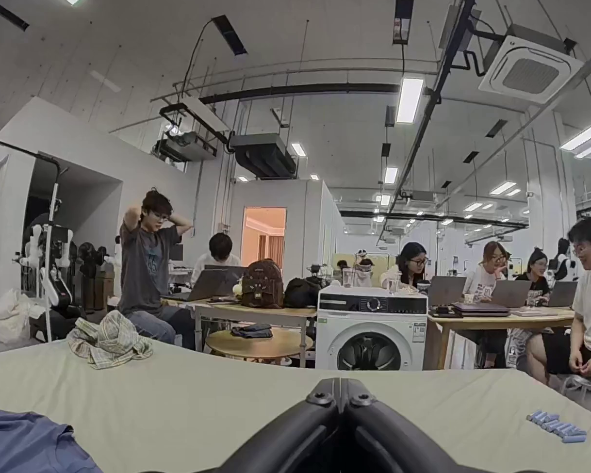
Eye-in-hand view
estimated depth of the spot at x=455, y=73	4.48m.
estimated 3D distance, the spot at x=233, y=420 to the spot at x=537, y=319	1.52m.
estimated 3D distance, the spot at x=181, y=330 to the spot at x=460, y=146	8.72m.
